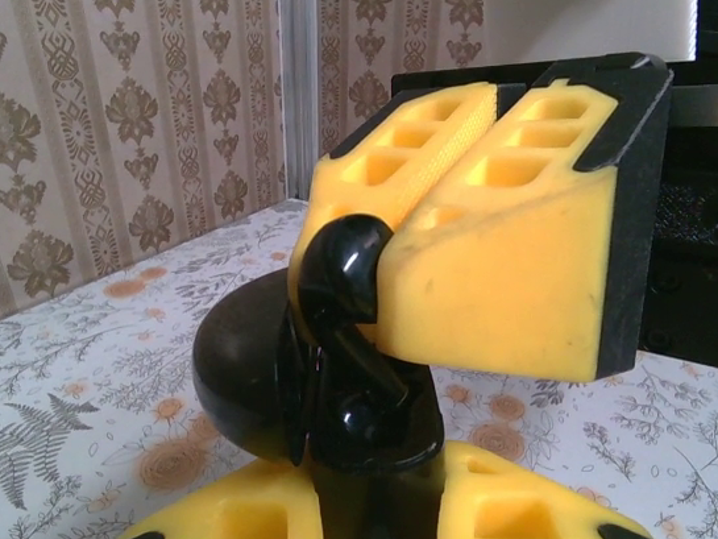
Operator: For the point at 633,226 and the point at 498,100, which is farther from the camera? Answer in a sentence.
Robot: Measured from the camera, the farther of the point at 633,226 and the point at 498,100 is the point at 498,100.
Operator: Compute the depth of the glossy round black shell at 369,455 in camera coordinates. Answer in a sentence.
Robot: In this image, the depth of the glossy round black shell at 369,455 is roughly 0.068m.
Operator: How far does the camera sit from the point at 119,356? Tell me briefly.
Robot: The point at 119,356 appears at a camera distance of 0.438m.
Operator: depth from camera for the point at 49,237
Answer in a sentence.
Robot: In camera coordinates, the point at 49,237 has a depth of 0.548m.
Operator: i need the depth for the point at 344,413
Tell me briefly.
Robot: The camera is separated from the point at 344,413 by 0.074m.
